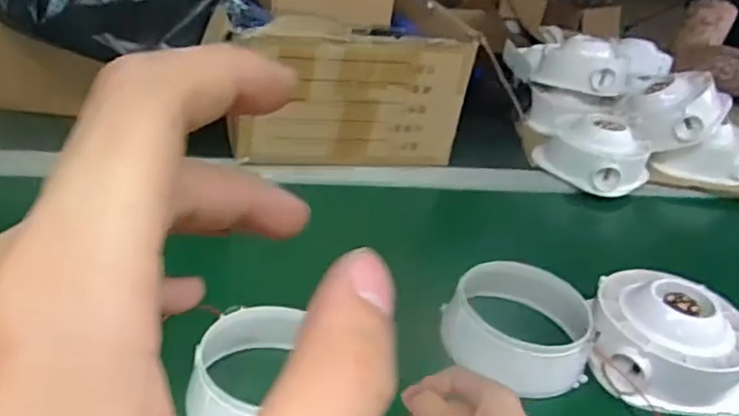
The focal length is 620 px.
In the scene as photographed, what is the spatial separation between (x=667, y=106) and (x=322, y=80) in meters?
0.463

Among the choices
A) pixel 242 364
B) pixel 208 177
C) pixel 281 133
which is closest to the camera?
pixel 208 177

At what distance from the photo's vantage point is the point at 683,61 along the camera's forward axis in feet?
3.950

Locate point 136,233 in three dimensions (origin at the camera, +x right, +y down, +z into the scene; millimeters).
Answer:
(-35, 4, 91)

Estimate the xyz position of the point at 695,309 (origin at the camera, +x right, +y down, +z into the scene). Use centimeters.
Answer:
(27.3, 8.6, 54.9)

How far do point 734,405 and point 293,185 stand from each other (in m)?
0.495

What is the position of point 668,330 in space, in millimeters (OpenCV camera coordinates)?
(253, 104, 551)

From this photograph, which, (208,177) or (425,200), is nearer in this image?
(208,177)

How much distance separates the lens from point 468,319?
0.535 metres

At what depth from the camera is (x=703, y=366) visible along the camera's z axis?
0.530 m

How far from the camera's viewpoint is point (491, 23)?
1546mm

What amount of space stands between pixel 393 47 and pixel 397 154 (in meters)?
0.137

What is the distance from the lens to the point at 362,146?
0.772 metres

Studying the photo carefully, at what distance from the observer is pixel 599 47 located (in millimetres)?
962

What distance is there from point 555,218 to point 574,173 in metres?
0.062

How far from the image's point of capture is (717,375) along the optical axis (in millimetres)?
545

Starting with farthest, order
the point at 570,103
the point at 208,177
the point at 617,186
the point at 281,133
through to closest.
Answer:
the point at 570,103, the point at 617,186, the point at 281,133, the point at 208,177

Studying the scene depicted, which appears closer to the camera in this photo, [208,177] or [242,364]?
[208,177]

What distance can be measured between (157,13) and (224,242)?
28.2 cm

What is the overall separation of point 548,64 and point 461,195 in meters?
0.294

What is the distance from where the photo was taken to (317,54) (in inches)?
27.04

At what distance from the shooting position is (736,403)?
0.541 meters

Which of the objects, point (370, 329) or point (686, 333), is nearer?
point (370, 329)
